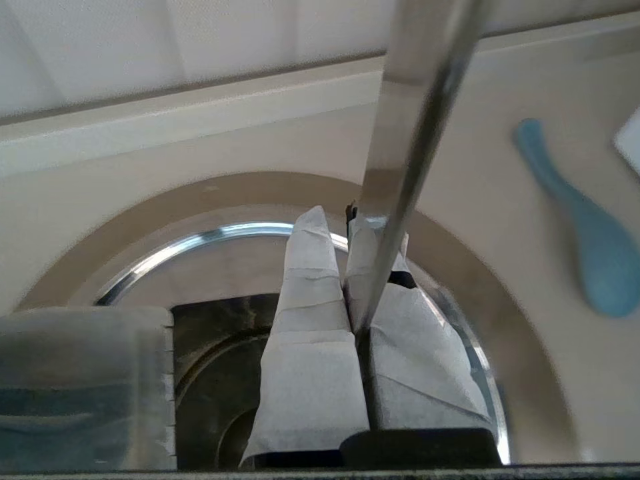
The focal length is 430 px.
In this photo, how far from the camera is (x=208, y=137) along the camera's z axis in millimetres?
284

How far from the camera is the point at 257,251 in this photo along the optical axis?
248 mm

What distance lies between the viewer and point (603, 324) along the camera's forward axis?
26.0cm

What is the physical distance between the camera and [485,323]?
0.252m

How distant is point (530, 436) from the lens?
22.7cm

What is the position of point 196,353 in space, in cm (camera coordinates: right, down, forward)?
(-6.5, 5.9, 22.3)

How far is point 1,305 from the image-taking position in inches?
8.85

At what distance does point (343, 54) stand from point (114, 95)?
0.506 feet

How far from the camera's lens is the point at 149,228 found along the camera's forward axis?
248 mm

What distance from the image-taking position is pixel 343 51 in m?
0.296

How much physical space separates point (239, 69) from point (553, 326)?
25.4 cm

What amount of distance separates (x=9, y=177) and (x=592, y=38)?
42.6cm

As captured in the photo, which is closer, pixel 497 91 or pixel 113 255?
pixel 113 255

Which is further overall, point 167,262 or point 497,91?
point 497,91

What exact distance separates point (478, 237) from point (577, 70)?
0.605ft

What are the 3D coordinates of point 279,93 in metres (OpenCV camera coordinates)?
(-0.026, -0.094, 0.276)

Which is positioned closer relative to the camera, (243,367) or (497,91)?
(243,367)

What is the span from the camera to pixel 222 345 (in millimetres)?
226

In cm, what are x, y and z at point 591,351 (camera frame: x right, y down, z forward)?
(15.8, 6.5, 25.2)

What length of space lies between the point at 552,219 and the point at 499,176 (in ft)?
0.146

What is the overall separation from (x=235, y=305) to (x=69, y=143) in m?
0.145
